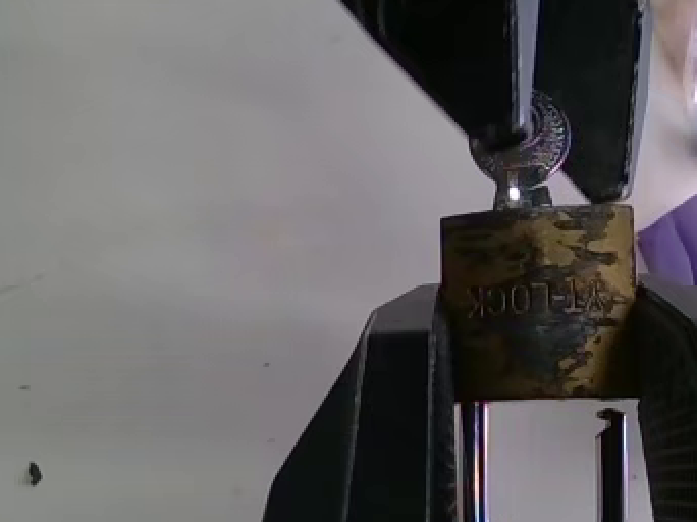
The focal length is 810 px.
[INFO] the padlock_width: 22mm
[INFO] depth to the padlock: 94mm
